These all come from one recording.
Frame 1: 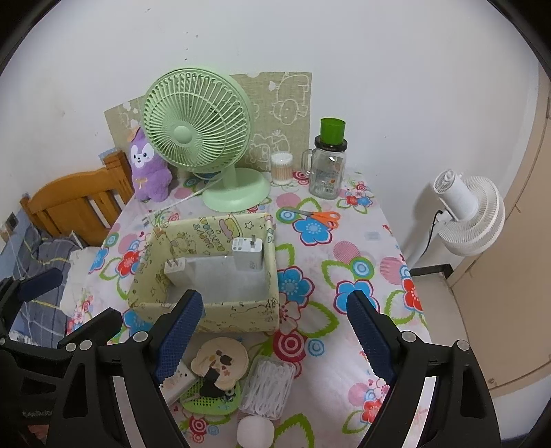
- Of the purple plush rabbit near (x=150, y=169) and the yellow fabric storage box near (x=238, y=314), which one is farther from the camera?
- the purple plush rabbit
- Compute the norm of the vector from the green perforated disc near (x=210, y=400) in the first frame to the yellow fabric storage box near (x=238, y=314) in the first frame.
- 14.1 centimeters
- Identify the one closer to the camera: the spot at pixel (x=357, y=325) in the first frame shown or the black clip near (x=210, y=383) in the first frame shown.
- the spot at pixel (x=357, y=325) in the first frame shown
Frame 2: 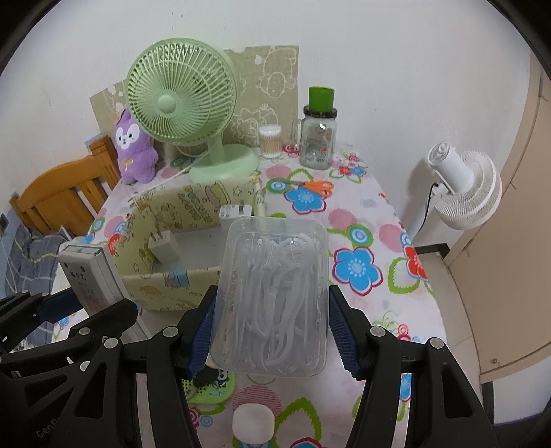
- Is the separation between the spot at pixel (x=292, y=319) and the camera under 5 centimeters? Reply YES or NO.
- NO
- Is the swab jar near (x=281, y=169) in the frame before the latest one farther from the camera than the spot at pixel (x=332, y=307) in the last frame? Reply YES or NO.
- YES
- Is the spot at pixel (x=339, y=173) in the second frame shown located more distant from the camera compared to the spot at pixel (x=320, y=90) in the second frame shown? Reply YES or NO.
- YES
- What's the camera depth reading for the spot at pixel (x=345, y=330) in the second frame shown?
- 7.8 centimeters
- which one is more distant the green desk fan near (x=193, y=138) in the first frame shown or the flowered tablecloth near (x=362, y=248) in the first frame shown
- the flowered tablecloth
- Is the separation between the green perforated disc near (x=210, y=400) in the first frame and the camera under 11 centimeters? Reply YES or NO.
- NO
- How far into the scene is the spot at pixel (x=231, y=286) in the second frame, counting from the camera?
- 11.1 centimeters
